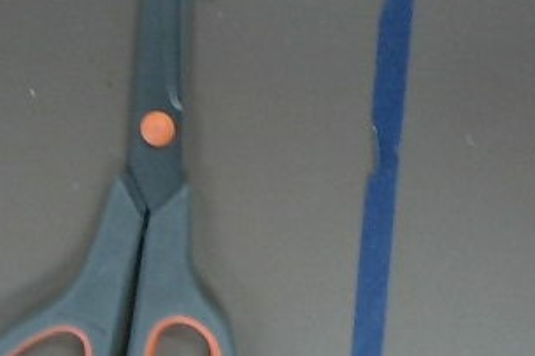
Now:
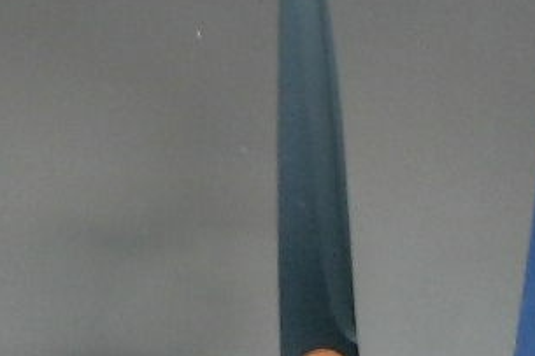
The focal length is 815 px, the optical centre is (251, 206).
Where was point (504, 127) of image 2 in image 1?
[326, 179]
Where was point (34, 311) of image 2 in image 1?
out of view
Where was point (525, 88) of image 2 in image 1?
[344, 142]
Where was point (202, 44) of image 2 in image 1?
[32, 108]
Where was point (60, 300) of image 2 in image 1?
out of view
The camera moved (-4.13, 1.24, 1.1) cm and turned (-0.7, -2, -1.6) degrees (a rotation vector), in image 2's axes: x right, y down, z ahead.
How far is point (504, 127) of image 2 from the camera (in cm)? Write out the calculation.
Same point in image 1: (326, 179)
Lens distortion: small
Without the rotation = (326, 179) rotated by (0.7, 2, 1.6) degrees = (356, 171)
Parallax in x = 356 - 504 = -148 px
Pixels from centre = 356 - 251 = 105 px
Depth = (focal length · move right - pixels from centre · move ahead) / parallax = (815 · (-4.13) - 105 · 1.1) / (-148) = (-3365.95 - 115.5) / (-148) = -3481.45 / (-148) = 23.5 cm
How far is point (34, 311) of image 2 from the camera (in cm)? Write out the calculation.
Same point in image 1: out of view, so can't triangulate
Estimated depth ≈ 24.2 cm
